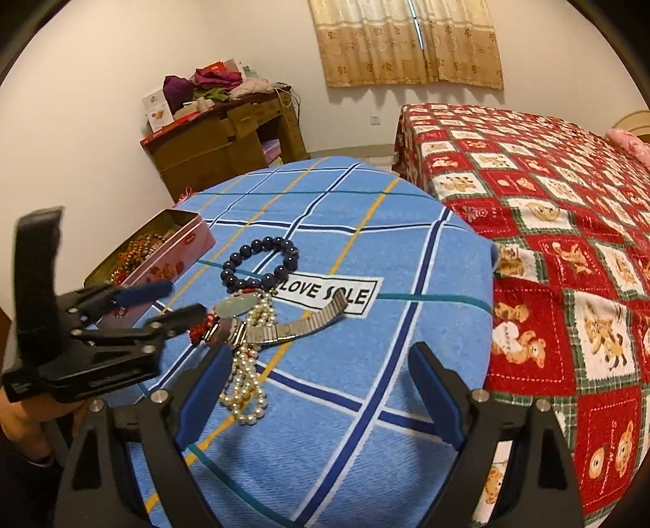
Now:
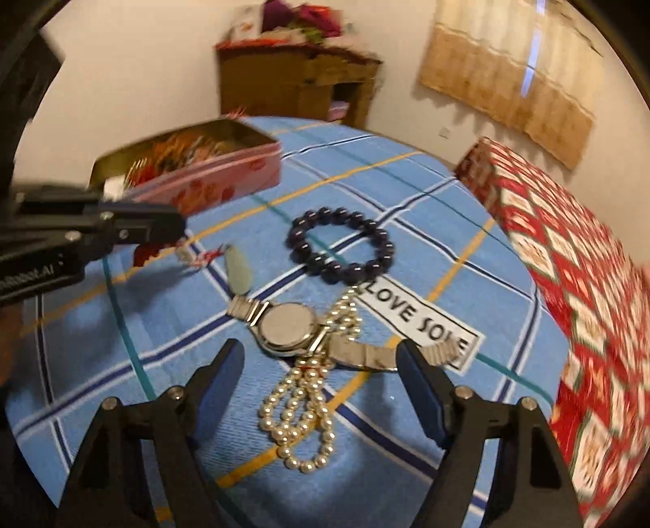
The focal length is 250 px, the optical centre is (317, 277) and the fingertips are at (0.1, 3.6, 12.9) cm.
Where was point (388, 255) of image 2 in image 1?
[291, 256]
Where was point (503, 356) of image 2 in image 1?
[405, 285]
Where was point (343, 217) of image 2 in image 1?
[258, 246]
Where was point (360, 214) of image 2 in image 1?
[268, 238]
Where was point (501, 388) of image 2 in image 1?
[406, 312]
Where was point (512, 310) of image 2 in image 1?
[410, 244]
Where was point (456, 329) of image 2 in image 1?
[356, 285]
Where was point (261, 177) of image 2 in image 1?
[197, 245]
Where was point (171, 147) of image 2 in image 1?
[131, 252]
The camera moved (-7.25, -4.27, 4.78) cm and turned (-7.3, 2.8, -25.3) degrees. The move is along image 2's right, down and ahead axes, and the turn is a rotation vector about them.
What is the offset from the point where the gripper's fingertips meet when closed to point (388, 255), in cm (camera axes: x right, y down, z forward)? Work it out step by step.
In image 1: (291, 256)
Lens distortion: small
With the camera's turn undone = (291, 256) rotated by (7.3, -2.8, 25.3) degrees = (297, 212)
Disparity in x = 297 - 388 = -91 px
Pixels from centre = 297 - 317 = -20 px
Depth = (focal length × move right - pixels from centre × move ahead) / disparity = (250 × (-7.25) - (-20) × 4.78) / (-91) = (-1812.5 - (-95.6)) / (-91) = -1716.9 / (-91) = 18.9 cm
Right of the camera ≈ 5.6 cm
Down from the camera ≈ -1.7 cm
From the fingertips = (right, down, depth) - fingertips = (5.6, -1.7, 18.9) - (0.1, 3.6, 12.9) = (5.5, -5.3, 6.0) cm
Between the fingers? no
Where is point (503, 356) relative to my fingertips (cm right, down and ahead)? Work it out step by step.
In image 1: (405, 285)
Lens distortion: too large to triangulate
Depth ≈ 12.4 cm
Right of the camera ≈ 12.3 cm
Down from the camera ≈ 5.2 cm
From the fingertips = (right, down, depth) - fingertips = (12.3, 5.2, 12.4) - (0.1, 3.6, 12.9) = (12.2, 1.6, -0.5) cm
Between the fingers? no
